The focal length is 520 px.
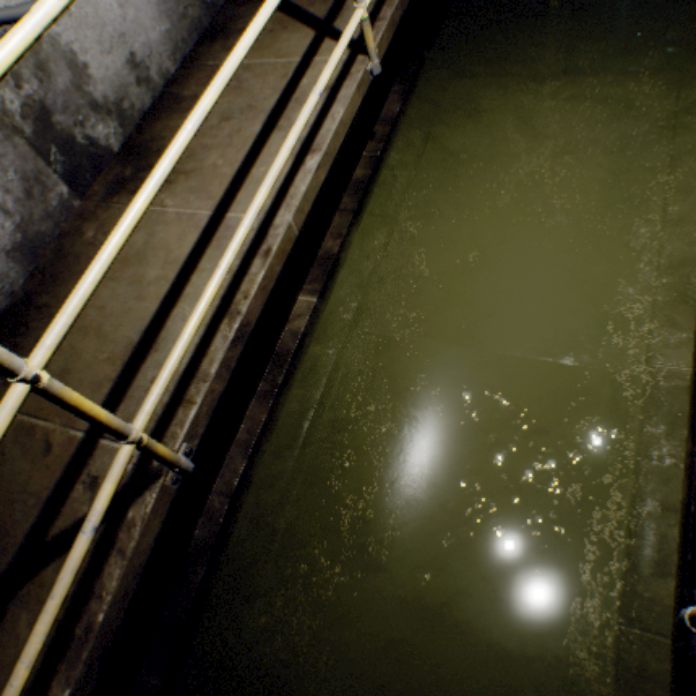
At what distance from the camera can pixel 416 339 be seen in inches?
125

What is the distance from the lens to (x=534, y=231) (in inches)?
132

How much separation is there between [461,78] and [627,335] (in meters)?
2.70

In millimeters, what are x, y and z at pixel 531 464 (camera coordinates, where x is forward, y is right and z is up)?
(2605, 941, -601)

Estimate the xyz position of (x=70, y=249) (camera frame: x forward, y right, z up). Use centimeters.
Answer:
(289, -150, 53)

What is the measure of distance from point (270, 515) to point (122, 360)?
3.54 ft

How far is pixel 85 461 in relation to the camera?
213 centimetres

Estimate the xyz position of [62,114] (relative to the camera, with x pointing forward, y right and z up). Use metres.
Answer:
(2.91, -1.54, 1.26)

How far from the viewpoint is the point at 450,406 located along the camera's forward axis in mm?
2889

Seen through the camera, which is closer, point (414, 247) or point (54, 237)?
point (54, 237)

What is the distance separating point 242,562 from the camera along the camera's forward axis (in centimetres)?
262

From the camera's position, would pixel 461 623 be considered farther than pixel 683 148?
No

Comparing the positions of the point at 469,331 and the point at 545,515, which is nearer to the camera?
the point at 545,515

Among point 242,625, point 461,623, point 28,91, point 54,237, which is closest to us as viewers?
point 461,623

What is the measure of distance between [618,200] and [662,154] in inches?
18.6

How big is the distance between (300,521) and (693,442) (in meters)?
1.92

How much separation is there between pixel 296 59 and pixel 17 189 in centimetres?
176

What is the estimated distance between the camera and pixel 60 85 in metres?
2.88

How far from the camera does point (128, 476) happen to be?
6.70 feet

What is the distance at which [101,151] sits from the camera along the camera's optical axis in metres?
3.16

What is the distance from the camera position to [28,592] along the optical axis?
1.90 m

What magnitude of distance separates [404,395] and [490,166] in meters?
1.88

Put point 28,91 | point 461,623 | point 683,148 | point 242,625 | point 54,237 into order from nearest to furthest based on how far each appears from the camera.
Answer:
1. point 461,623
2. point 242,625
3. point 28,91
4. point 54,237
5. point 683,148
